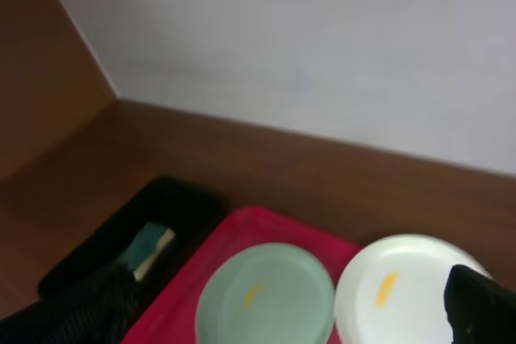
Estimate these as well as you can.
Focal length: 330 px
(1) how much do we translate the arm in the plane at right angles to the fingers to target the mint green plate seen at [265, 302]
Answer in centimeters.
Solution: 3.2 cm left, then 29.5 cm down.
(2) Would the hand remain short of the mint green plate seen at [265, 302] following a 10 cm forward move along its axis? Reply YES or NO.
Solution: YES.
